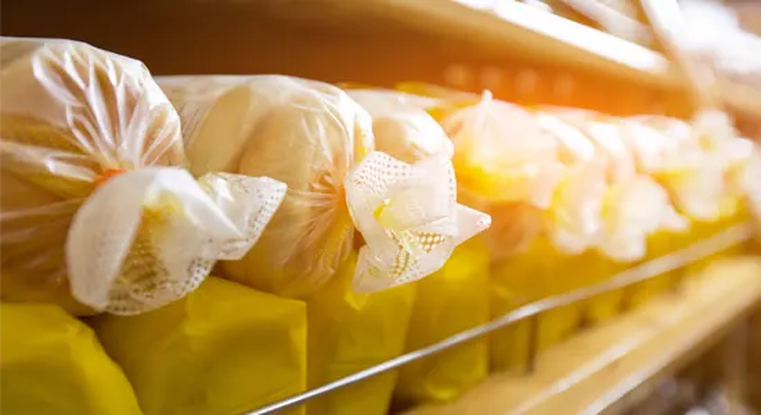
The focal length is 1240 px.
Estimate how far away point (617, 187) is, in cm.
99.5
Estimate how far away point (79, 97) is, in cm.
61.9
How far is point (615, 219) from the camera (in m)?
0.978
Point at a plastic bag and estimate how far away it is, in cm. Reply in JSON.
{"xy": [325, 187], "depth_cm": 70.4}
